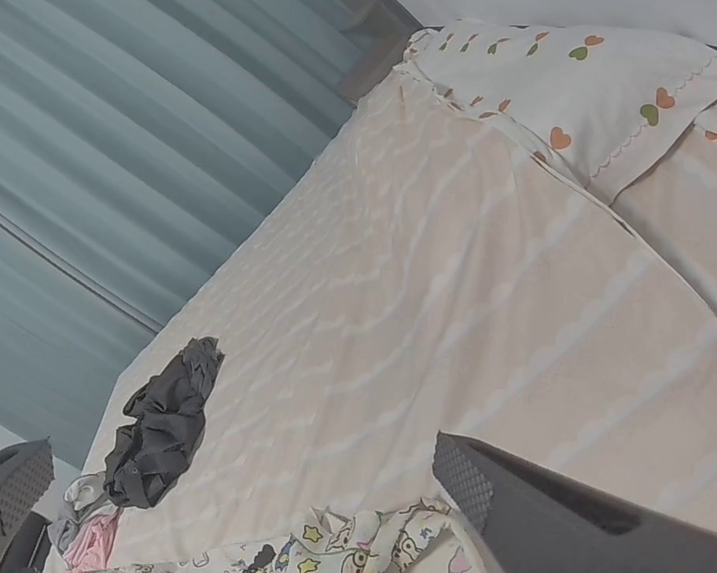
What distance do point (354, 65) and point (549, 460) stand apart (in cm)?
151.0

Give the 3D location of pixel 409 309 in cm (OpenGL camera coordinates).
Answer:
(6.6, -2.9, -53.7)

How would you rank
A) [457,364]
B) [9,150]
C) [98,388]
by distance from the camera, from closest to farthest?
[457,364]
[9,150]
[98,388]

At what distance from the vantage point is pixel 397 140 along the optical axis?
64.8cm

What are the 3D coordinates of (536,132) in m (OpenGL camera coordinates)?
(0.194, 0.154, -0.414)

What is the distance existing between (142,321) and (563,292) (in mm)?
1901

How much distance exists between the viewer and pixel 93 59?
46.52 inches

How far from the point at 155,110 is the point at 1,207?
91.4 cm

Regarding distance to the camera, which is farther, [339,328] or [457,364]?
[339,328]

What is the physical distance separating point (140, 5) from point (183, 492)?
62.56 inches

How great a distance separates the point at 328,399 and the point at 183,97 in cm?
132.5

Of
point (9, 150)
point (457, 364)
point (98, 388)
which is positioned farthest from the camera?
point (98, 388)

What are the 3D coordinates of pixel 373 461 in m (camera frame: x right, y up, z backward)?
(0.024, -0.198, -0.459)

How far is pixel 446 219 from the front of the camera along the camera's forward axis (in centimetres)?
47.3

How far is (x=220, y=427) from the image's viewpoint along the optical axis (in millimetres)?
765

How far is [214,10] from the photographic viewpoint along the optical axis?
1.237m

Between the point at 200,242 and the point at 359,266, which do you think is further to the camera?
the point at 200,242

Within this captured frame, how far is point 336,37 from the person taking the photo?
1.413 metres

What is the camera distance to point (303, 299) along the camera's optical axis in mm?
832

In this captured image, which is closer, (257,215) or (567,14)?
(567,14)

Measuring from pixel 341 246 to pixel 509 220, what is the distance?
0.445 m

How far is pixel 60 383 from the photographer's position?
1.928 metres

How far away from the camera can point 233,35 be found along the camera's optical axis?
1.303 m
